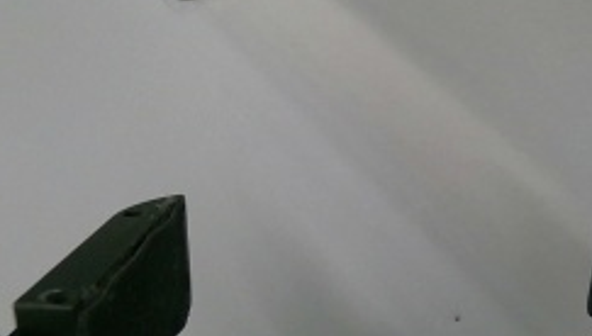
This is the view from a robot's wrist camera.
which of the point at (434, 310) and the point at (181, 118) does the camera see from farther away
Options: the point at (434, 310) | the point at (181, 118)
the point at (181, 118)
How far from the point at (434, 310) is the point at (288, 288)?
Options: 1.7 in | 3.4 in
1.7 in
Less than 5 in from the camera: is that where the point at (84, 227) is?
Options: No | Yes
No
